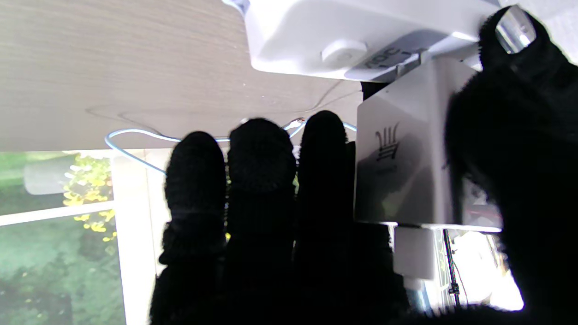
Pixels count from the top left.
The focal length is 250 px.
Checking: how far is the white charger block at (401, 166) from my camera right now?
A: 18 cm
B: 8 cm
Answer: B: 8 cm
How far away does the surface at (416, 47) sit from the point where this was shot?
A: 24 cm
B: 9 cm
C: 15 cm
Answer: B: 9 cm
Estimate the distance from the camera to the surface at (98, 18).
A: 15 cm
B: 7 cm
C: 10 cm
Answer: C: 10 cm
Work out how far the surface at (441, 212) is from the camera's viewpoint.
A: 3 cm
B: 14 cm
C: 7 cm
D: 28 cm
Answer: C: 7 cm
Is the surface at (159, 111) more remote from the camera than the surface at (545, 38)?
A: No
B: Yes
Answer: B: Yes
